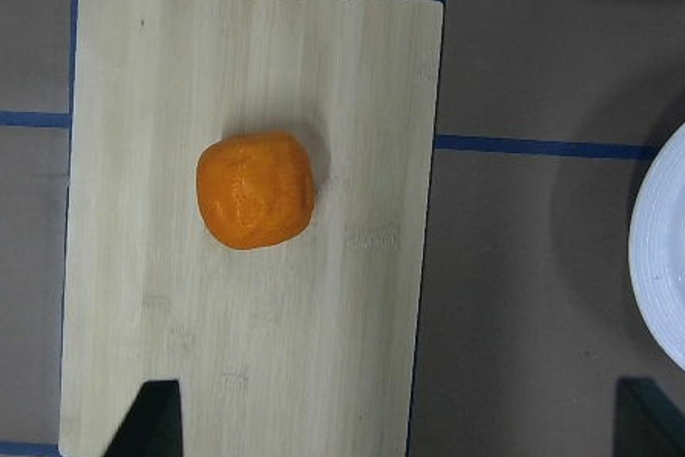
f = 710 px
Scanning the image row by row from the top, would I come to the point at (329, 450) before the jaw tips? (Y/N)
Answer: N
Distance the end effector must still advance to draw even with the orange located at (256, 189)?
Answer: Approx. 10.0 in
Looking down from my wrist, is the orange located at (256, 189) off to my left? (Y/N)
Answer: Y
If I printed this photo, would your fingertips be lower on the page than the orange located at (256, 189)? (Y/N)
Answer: Y
